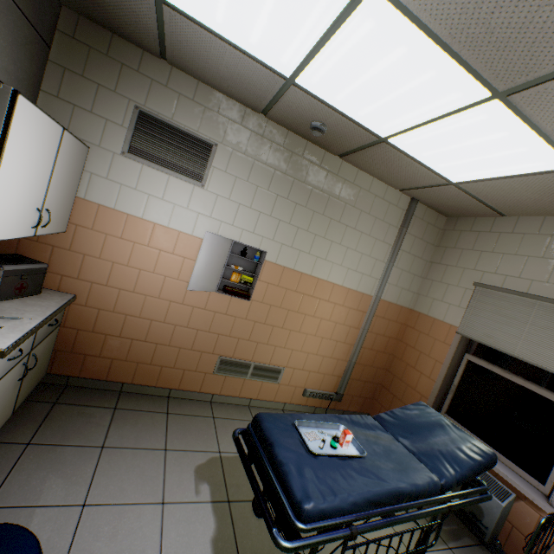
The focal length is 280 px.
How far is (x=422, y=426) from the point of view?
2.55 metres

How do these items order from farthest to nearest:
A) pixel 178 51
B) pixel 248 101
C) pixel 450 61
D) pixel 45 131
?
pixel 248 101 > pixel 178 51 > pixel 45 131 > pixel 450 61

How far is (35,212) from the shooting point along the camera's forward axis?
6.21 ft

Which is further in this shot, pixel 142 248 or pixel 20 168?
pixel 142 248

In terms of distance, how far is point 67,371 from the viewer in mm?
2809

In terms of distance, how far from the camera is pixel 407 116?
6.96 ft

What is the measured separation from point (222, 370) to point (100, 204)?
7.22 feet

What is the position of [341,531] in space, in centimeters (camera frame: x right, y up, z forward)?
(36, -140, 153)

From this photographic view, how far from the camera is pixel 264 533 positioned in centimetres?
204

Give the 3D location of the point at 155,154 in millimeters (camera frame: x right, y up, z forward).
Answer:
(-1175, 1183, 2676)

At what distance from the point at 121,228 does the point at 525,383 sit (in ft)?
14.2

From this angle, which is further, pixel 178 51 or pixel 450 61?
pixel 178 51

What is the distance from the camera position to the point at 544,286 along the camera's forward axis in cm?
282

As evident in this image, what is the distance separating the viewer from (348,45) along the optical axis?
166 centimetres

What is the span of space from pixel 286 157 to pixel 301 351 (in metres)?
2.40

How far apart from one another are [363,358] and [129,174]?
3.75 m

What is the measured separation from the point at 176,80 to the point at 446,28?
2278 mm

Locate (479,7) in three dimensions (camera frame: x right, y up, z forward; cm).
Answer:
(89, 119, 122)

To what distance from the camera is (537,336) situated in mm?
2691

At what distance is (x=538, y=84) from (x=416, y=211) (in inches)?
96.0

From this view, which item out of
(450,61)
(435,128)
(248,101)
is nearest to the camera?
(450,61)

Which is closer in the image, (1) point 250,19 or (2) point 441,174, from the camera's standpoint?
(1) point 250,19

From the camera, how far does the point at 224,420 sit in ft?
10.3
